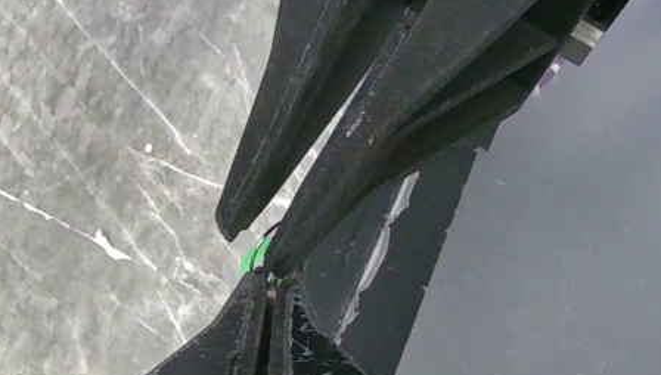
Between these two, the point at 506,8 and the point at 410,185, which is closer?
the point at 506,8

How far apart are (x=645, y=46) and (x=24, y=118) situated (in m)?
0.620

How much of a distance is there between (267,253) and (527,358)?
0.464 meters

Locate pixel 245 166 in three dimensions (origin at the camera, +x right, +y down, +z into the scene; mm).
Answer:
(-18, -4, 134)

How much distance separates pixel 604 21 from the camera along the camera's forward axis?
6.12 inches

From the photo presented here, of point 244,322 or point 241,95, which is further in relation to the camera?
point 241,95

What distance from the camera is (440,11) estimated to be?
0.111 meters

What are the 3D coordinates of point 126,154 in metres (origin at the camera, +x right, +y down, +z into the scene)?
(-0.160, -0.026, 0.494)

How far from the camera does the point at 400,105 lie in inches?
4.64

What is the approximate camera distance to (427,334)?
52.2 centimetres

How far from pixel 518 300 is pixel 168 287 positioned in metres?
0.298

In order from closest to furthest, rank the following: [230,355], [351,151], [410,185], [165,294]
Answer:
[230,355], [351,151], [165,294], [410,185]

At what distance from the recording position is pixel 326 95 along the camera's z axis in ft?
0.456

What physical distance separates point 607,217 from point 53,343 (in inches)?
19.57

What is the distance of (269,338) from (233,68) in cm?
46.4

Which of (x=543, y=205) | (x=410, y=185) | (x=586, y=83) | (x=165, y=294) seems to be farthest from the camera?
(x=586, y=83)

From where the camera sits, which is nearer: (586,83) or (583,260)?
(583,260)

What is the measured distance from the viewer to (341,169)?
0.125 m

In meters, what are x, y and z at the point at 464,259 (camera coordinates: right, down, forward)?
(0.115, 0.062, 0.553)

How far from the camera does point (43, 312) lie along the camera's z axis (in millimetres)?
440

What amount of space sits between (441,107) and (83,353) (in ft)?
1.281

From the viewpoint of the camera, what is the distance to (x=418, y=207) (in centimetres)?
55.4

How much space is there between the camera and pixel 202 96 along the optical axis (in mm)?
528
